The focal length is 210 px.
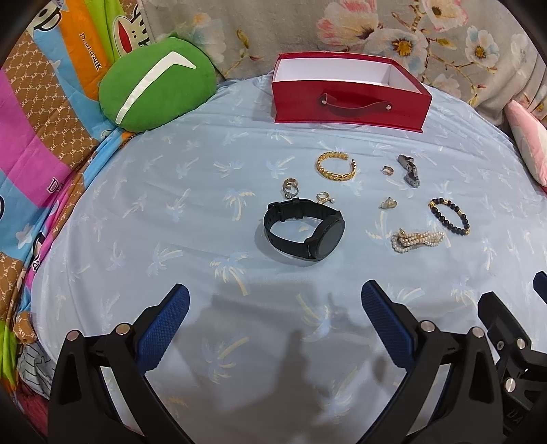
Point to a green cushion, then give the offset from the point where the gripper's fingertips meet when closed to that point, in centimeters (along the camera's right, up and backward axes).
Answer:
(157, 83), offset (-31.1, 40.8, -28.1)

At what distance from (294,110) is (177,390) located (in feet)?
1.524

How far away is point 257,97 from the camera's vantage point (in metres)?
0.466

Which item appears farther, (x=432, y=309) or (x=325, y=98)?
(x=325, y=98)

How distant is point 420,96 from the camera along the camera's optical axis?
10.93 inches

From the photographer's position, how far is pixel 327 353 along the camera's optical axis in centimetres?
15.1

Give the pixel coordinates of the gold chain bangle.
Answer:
(336, 166)

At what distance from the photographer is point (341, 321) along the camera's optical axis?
0.166 metres

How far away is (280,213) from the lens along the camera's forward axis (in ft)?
0.760

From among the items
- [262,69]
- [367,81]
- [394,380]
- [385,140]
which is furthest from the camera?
[262,69]

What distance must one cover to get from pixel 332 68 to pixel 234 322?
0.632 m

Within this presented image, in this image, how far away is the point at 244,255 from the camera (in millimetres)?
219

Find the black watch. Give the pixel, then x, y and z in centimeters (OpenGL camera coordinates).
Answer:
(304,230), at (3.4, -0.8, -23.1)

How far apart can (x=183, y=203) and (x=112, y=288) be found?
0.157m

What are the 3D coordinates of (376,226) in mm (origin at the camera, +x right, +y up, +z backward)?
(119, -5, -223)

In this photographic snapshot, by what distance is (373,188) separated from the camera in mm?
259

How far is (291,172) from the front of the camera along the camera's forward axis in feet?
0.957

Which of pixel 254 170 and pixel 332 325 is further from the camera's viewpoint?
pixel 254 170

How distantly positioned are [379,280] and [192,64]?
0.676 meters

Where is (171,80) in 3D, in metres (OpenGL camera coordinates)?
(-0.279, 0.388, -0.430)
